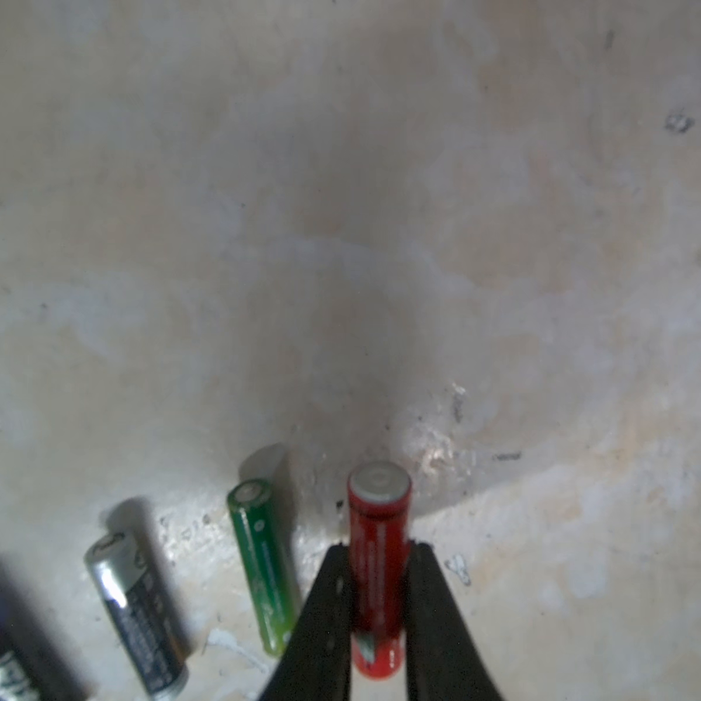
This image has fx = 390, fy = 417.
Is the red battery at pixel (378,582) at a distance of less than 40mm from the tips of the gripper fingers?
yes
